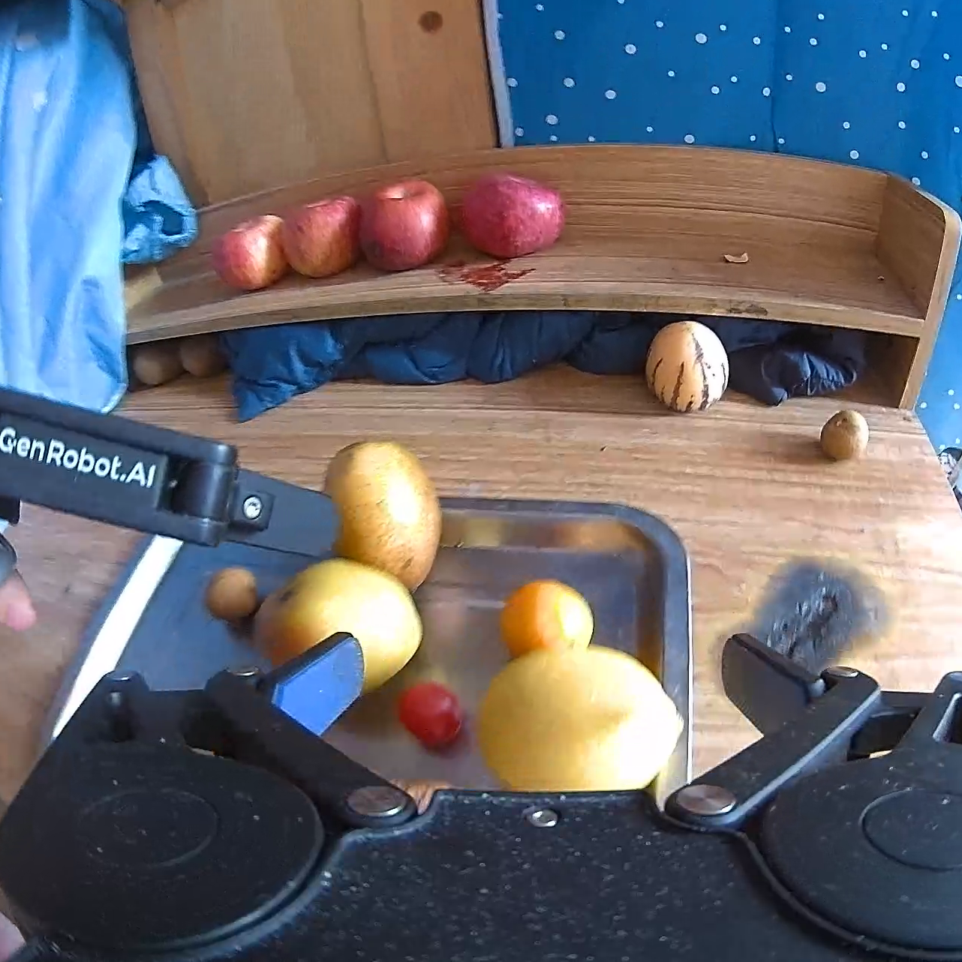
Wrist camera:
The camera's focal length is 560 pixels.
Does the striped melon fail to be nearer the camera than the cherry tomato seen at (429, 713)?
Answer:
yes
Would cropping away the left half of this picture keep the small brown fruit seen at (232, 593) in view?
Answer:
no
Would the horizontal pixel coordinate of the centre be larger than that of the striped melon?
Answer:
no
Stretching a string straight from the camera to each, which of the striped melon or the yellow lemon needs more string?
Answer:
the striped melon
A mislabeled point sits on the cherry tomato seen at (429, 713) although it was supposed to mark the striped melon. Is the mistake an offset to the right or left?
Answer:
left
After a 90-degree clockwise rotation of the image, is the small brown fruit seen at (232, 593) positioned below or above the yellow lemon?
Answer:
above
